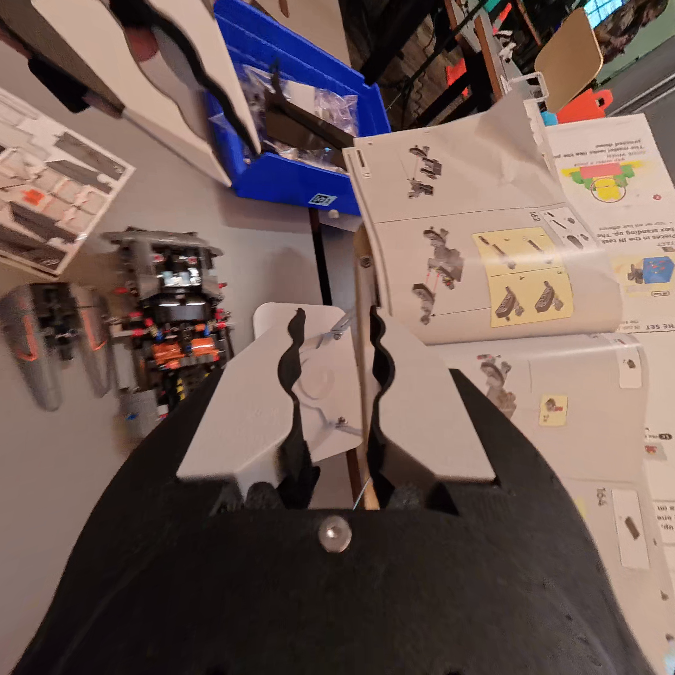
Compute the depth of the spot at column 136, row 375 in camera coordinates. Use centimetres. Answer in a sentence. The spot at column 136, row 375 has a depth from the camera of 28.7 cm.
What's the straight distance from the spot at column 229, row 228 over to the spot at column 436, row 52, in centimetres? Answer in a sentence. The actual distance between the spot at column 229, row 228 and the spot at column 436, row 52 is close to 211.9 cm.
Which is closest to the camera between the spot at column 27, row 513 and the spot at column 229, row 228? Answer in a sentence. Between the spot at column 27, row 513 and the spot at column 229, row 228, the one closer to the camera is the spot at column 27, row 513.
